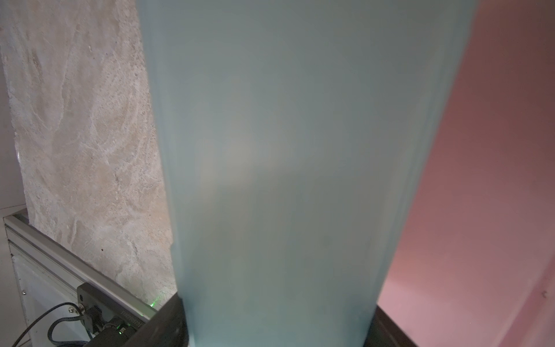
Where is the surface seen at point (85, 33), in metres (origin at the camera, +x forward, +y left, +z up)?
(0.185, 0.174, 0.133)

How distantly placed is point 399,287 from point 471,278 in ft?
0.123

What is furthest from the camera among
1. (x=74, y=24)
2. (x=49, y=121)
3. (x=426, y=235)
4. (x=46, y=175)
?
(x=46, y=175)

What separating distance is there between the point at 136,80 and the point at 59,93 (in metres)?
0.127

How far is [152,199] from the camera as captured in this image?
0.660ft

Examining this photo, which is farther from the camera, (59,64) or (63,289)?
(63,289)

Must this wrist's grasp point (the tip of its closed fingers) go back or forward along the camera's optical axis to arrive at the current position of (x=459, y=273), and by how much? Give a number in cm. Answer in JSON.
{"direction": "forward", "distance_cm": 2.0}

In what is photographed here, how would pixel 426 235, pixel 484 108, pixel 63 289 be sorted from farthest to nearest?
pixel 63 289, pixel 426 235, pixel 484 108

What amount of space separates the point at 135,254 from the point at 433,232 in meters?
0.288

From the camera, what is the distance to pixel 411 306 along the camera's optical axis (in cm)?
12.9

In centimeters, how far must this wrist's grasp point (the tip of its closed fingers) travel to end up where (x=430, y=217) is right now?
10.2

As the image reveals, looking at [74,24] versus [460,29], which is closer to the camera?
[460,29]

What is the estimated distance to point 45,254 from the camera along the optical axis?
1.034 ft

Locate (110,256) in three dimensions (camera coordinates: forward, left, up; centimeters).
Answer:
(25.5, 20.8, -8.8)

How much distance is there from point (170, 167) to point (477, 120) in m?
0.203

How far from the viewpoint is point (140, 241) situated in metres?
0.225

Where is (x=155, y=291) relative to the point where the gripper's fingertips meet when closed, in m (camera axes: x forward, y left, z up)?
(0.138, 0.136, -0.069)

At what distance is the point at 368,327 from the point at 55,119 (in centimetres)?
35.8

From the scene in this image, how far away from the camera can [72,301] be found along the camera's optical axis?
311 millimetres

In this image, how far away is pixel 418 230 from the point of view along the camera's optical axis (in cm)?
11.8

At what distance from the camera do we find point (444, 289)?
120mm

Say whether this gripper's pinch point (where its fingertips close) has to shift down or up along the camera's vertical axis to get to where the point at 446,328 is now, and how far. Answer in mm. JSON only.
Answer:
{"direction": "down", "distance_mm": 35}

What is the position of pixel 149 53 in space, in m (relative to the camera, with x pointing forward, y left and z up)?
(0.158, 0.096, 0.099)

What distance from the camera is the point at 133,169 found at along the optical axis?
202 mm

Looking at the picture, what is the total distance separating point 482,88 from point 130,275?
13.87 inches

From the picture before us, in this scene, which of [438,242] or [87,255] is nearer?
[438,242]

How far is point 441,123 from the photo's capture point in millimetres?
106
